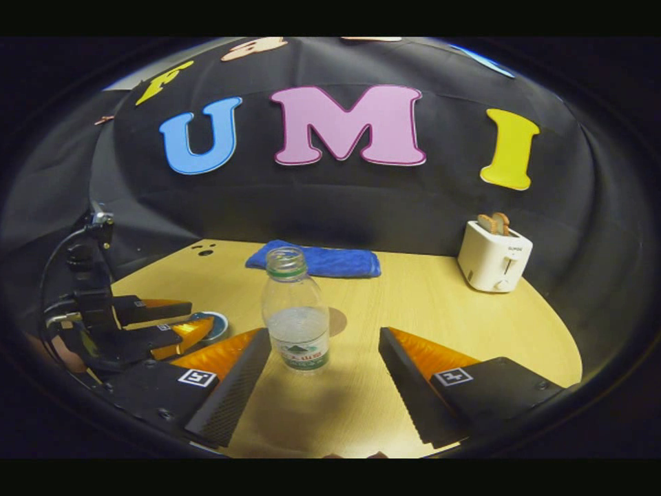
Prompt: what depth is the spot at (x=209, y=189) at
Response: 58.2 cm

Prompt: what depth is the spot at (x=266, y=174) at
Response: 54.0 cm

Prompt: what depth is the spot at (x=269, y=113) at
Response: 44.2 cm

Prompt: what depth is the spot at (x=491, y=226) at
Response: 39.2 cm

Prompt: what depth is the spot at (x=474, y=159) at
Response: 41.5 cm

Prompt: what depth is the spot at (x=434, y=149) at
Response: 43.0 cm

